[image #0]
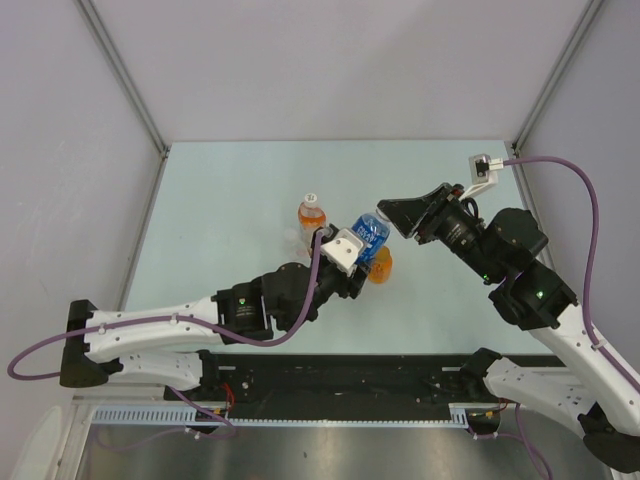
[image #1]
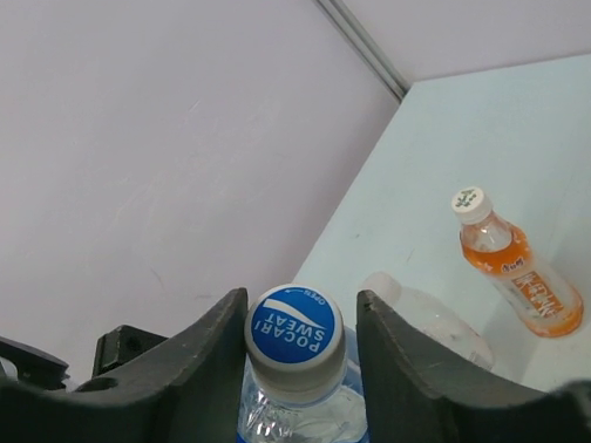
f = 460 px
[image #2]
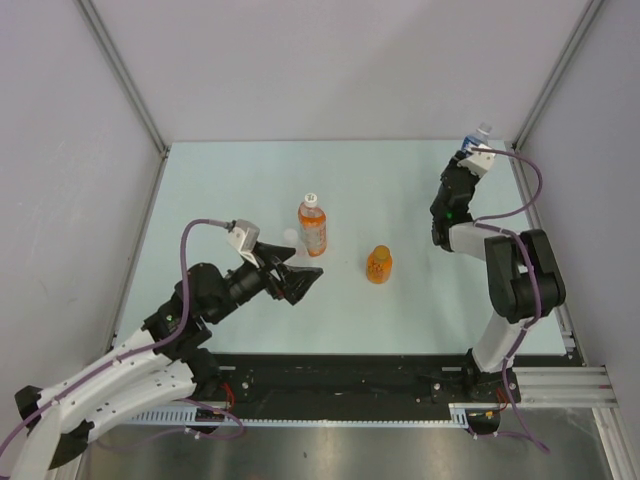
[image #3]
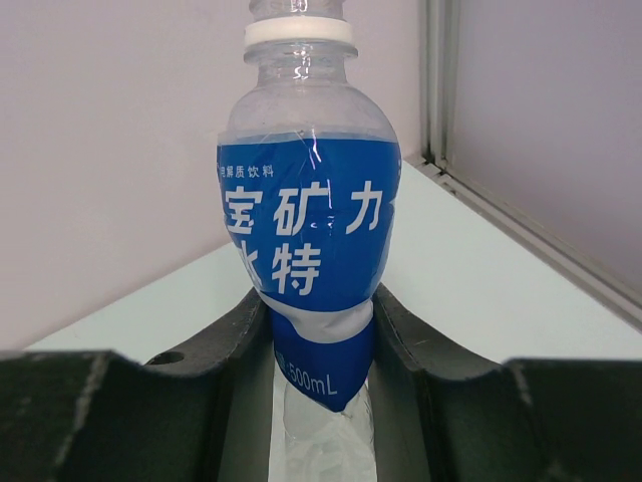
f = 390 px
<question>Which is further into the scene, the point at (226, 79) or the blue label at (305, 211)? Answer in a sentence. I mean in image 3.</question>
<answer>The point at (226, 79) lies farther out.</answer>
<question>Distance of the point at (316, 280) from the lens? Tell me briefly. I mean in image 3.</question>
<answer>Looks like 0.103m.</answer>
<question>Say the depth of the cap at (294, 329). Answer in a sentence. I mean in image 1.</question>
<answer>I'd say 0.131m.</answer>
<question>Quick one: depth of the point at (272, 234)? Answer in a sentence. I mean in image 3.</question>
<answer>It's about 0.099m away.</answer>
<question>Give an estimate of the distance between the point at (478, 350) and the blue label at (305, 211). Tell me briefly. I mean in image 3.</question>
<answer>Around 0.279m, point to point.</answer>
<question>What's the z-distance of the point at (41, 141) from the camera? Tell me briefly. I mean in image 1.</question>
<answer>0.693m, roughly.</answer>
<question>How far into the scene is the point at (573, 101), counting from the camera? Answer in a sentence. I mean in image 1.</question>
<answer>The camera is 0.646m from the point at (573, 101).</answer>
